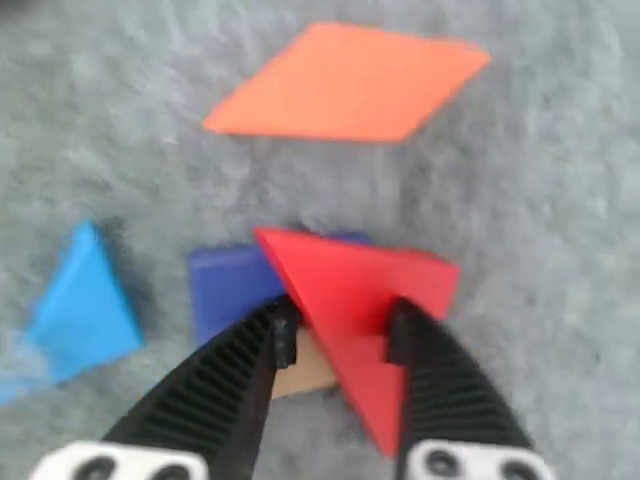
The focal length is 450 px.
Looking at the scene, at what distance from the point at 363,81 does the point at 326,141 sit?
0.71 inches

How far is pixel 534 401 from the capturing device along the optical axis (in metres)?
0.18

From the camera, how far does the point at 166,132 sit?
10.6 cm

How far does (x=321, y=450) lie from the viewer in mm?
147

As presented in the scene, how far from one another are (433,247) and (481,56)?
55mm

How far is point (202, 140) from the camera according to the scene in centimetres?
10.9

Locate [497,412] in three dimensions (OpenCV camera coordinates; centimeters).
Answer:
(3.1, 3.2, 8.5)

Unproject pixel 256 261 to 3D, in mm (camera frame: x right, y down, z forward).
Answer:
(-19, 5, 116)

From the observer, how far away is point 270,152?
11.5cm

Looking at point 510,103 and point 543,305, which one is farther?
point 543,305

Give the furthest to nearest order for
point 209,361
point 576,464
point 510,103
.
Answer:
1. point 576,464
2. point 510,103
3. point 209,361

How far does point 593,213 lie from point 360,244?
3.55 inches

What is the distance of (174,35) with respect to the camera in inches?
3.97

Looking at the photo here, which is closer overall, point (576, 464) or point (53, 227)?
point (53, 227)

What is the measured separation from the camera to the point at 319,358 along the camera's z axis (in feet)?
0.42

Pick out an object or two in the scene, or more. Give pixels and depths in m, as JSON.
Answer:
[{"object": "orange parallelogram", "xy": [345, 82], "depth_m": 0.107}]

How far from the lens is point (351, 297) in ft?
0.39

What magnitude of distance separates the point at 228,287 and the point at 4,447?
70 millimetres
